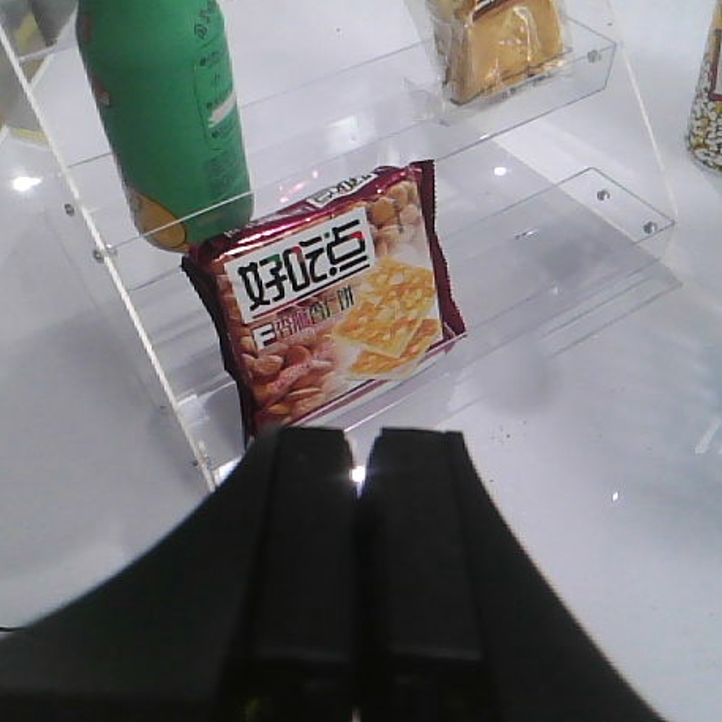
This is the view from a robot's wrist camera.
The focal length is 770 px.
Q1. Quick one: is the maroon-edged snack bag located at (327, 299) under 200 millimeters wide? True or false?
A1. True.

Q2. If I'm looking through this camera, how far away is the maroon-edged snack bag located at (327, 299)? Roughly is fine. Reply in plain English.
A2. 405 millimeters from the camera.

